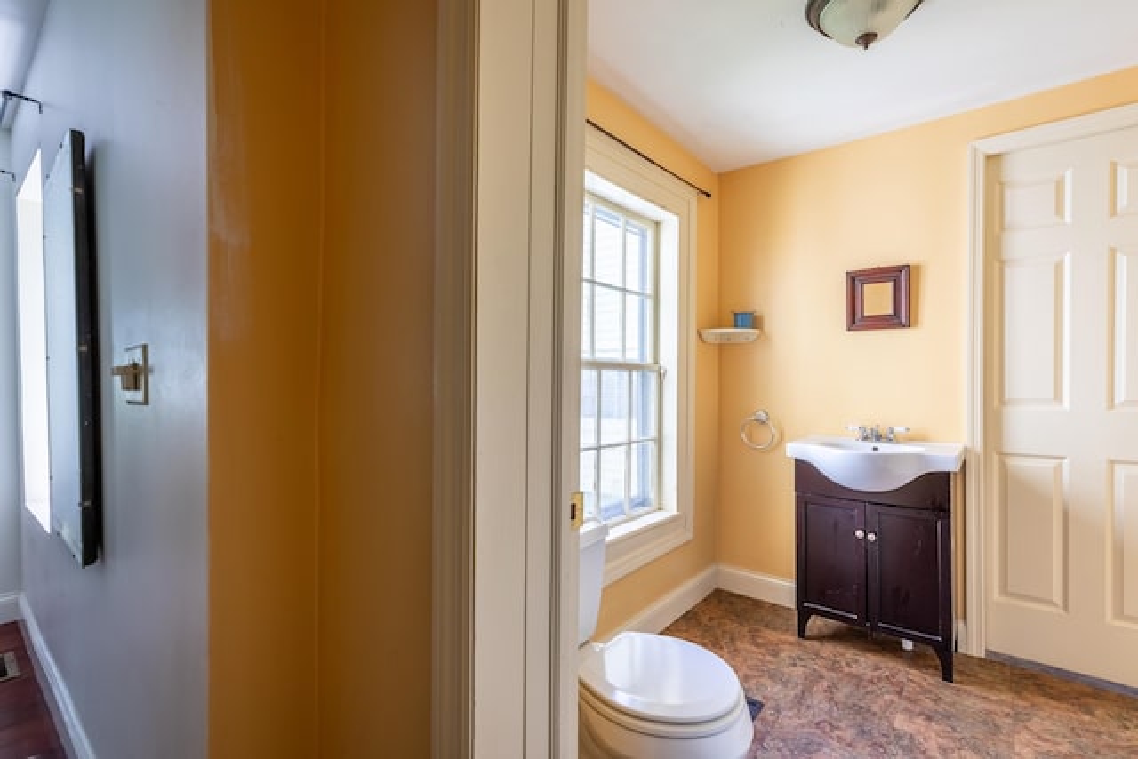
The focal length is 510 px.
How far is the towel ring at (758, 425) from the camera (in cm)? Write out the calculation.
Opposite edges: (760, 409), (761, 452)
Actual span ≈ 22.3 cm
Span in the image = √((761 − 760)² + (452 − 409)²) = 43 px
Distance from the camera = focal length × actual span / span in the image = 510 × 22.3 / 43 = 264.5 cm
